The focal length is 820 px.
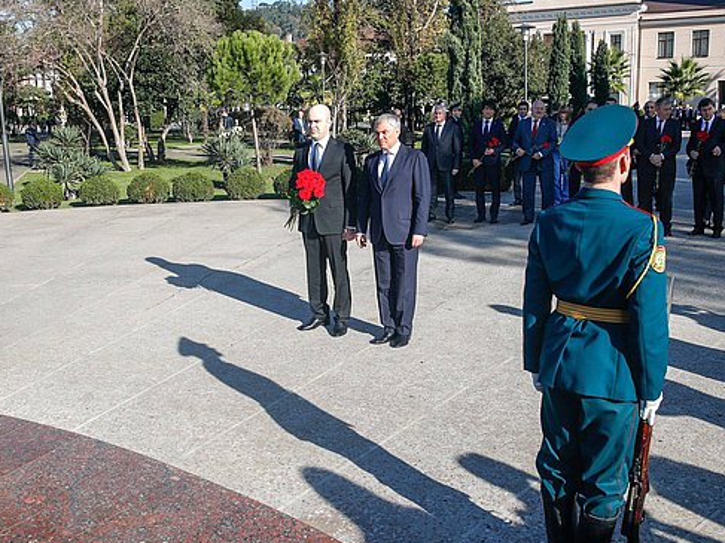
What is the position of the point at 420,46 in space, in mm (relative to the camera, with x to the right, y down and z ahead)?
(2179, -8457, 30725)

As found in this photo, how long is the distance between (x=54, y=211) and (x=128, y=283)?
7348mm

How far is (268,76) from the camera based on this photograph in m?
25.9

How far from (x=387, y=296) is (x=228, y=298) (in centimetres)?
242

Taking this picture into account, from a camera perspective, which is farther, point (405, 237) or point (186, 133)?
point (186, 133)

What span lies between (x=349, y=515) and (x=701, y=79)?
64.9m

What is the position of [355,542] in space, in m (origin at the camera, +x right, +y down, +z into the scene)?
(-0.04, 1.28, 3.88)

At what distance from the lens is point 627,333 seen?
3.13 metres

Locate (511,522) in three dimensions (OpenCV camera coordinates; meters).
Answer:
(0.72, 1.22, 4.02)

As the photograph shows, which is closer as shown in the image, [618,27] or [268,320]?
[268,320]

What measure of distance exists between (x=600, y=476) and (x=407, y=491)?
1456 millimetres

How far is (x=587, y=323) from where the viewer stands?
3207 mm

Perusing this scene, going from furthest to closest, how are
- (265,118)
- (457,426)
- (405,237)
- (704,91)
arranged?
(704,91), (265,118), (405,237), (457,426)

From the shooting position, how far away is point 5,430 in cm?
491

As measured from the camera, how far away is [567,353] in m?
3.19

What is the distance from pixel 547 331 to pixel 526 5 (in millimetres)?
71250

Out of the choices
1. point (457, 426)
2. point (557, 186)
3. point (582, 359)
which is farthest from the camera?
point (557, 186)

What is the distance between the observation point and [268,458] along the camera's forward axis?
484cm

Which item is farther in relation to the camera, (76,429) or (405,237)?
(405,237)

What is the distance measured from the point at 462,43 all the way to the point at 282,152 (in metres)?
17.8

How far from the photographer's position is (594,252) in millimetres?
3113

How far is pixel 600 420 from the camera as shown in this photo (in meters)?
3.15

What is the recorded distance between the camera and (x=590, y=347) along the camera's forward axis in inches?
124
